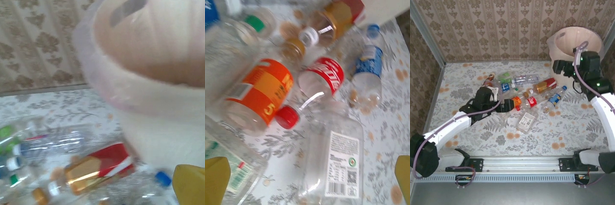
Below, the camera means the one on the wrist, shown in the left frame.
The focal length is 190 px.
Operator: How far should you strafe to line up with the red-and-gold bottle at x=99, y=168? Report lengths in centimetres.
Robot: 4.7 to the right
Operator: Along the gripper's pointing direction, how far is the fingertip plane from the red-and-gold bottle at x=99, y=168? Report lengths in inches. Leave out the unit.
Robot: 8.5
